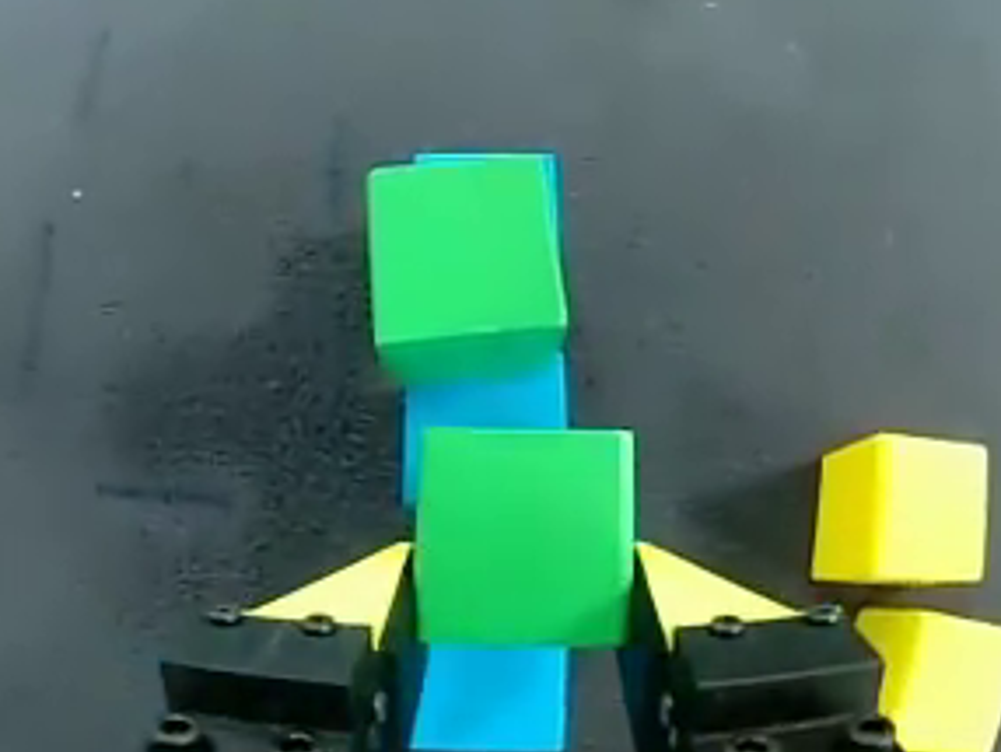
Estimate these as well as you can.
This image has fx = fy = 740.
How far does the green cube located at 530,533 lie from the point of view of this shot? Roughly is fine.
4 inches
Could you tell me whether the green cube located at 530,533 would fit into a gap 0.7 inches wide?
No
